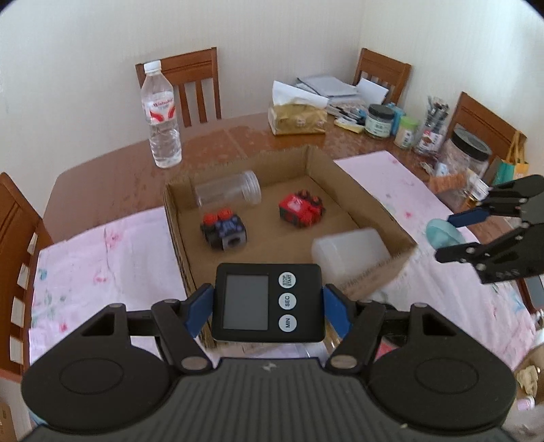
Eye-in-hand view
Along the camera's axes, how far is it from the red toy seen at (x=301, y=209) to the cardboard box seen at (x=284, y=172) in each of left/right, up/down and forward/back?
A: left 2 cm, up 7 cm, forward 8 cm
B: left 2 cm, down 7 cm, forward 8 cm
Answer:
A
When the black timer seen at (x=261, y=303) is the comparison point, does the red toy seen at (x=301, y=209) sit closer to the camera or farther from it?
A: farther
B: closer
Answer:
A
quick one: in the image, would the red toy seen at (x=301, y=209) go down or up to get to the black timer seen at (x=261, y=303)?
A: down
B: up
Answer:
A
Is a gripper opening of 20 cm too small to fit around the red toy seen at (x=301, y=209)?
A: Yes
B: No
Answer:
B
